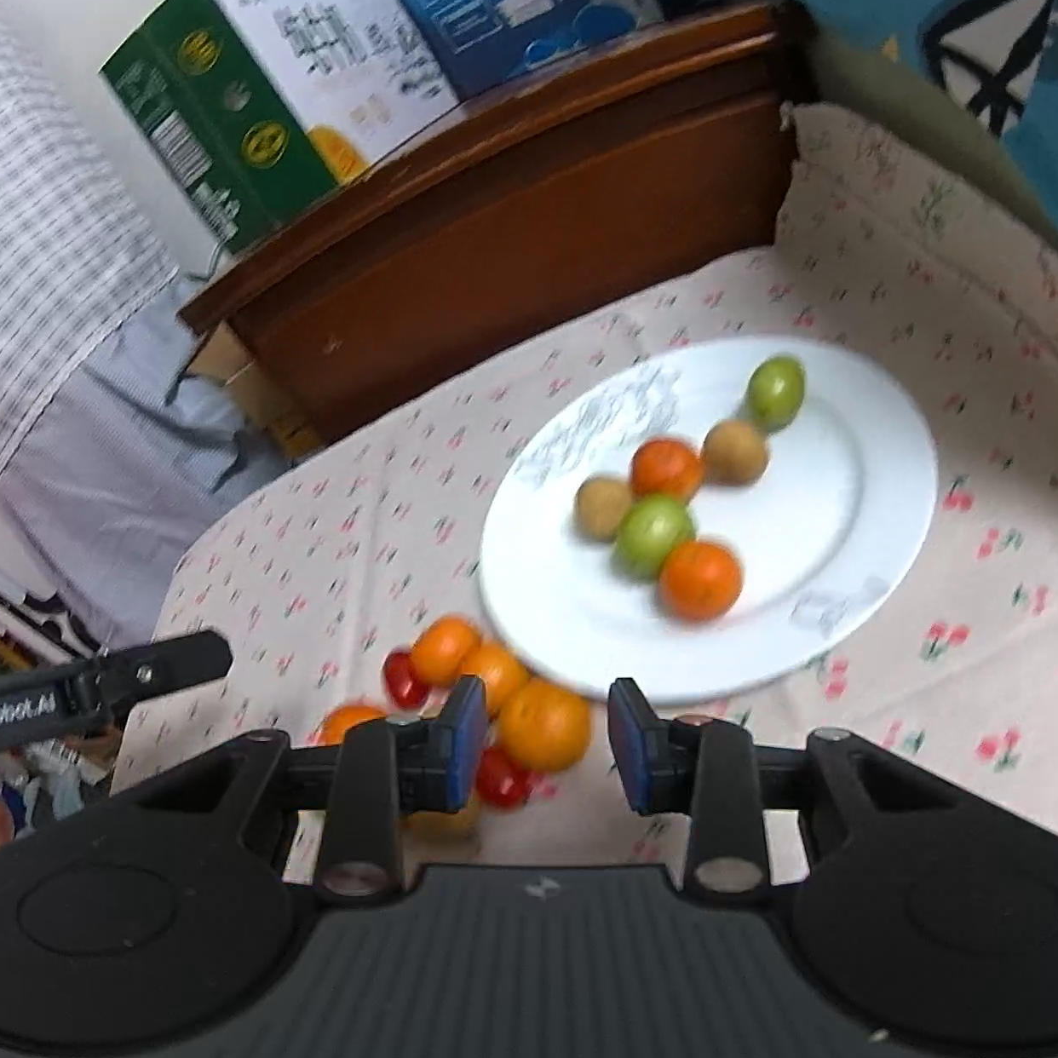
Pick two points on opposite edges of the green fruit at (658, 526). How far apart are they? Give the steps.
Actual span ≈ 3.5 cm
Opposite edges: (619, 567), (682, 502)
Apparent span = √((682 − 619)² + (567 − 502)²) = 91 px
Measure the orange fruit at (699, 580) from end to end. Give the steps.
Actual span ≈ 3.0 cm
Opposite edges: (658, 580), (742, 580)
Apparent span = 742 − 658 = 84 px
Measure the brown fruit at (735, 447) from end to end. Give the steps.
Actual span ≈ 2.8 cm
Opposite edges: (735, 419), (735, 485)
Apparent span = 485 − 419 = 66 px
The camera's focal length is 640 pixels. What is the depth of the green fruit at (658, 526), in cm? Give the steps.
Depth = focal length × actual span ÷ apparent span = 640 × 3.5 ÷ 91 = 24.6 cm
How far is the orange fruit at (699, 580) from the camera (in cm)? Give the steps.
Depth = focal length × actual span ÷ apparent span = 640 × 3.0 ÷ 84 = 22.9 cm
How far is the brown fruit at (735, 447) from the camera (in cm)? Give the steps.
Depth = focal length × actual span ÷ apparent span = 640 × 2.8 ÷ 66 = 27.2 cm
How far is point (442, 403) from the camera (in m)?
0.44
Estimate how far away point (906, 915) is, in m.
0.04
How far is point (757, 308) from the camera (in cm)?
35.1
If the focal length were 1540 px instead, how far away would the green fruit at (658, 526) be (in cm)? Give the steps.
Depth = focal length × actual span ÷ apparent span = 1540 × 3.5 ÷ 91 = 59.2 cm
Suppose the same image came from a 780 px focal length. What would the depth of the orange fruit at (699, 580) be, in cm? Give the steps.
Depth = focal length × actual span ÷ apparent span = 780 × 3.0 ÷ 84 = 27.9 cm
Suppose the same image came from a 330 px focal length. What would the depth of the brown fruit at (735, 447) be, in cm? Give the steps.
Depth = focal length × actual span ÷ apparent span = 330 × 2.8 ÷ 66 = 14.0 cm
